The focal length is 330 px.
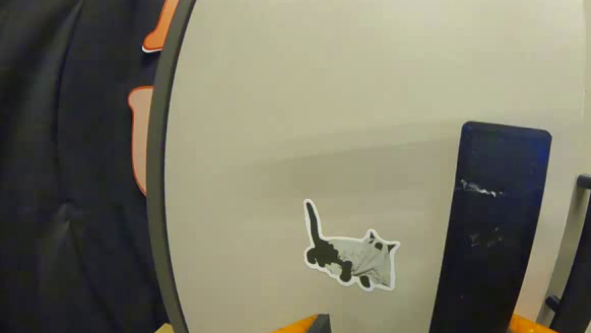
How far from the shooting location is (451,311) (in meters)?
0.100

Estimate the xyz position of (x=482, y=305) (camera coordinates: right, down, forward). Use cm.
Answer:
(6.4, 6.0, 9.4)

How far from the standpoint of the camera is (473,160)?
94mm

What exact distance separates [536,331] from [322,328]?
96 millimetres

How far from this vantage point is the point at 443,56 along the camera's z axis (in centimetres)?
12.7

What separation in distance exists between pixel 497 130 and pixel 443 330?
0.294ft

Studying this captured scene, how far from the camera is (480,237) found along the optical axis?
0.307 feet

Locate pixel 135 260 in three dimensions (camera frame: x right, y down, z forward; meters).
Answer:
(-0.459, 0.274, 0.781)

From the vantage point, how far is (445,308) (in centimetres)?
10.1

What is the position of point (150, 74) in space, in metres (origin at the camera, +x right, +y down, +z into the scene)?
(-0.377, -0.244, 0.724)

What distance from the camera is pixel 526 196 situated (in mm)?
86

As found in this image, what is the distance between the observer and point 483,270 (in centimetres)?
9.4

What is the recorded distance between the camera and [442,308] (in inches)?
4.01

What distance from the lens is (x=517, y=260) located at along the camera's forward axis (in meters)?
0.088
